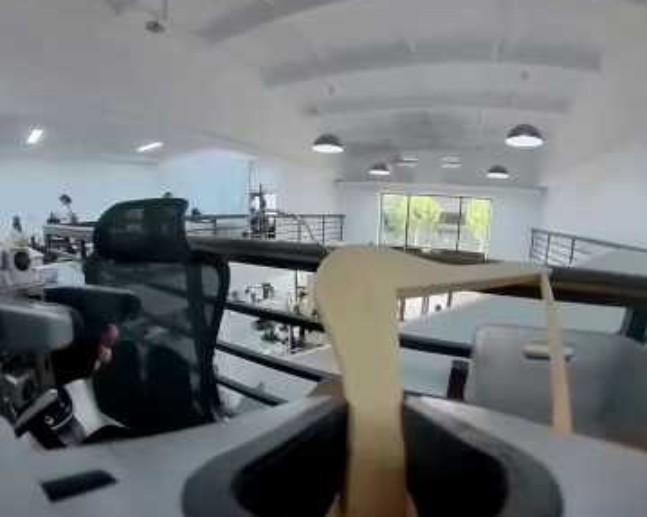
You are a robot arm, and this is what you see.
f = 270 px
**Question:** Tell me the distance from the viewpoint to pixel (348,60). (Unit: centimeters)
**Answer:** roughly 389.0 centimeters

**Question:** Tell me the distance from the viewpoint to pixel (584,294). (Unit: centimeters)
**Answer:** roughly 42.3 centimeters

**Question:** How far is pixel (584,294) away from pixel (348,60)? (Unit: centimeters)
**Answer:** roughly 481.8 centimeters

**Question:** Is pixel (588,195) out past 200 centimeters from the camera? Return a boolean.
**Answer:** true

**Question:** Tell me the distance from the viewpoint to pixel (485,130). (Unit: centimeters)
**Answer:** roughly 515.4 centimeters

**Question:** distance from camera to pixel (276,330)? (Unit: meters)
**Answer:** roughly 6.535 meters

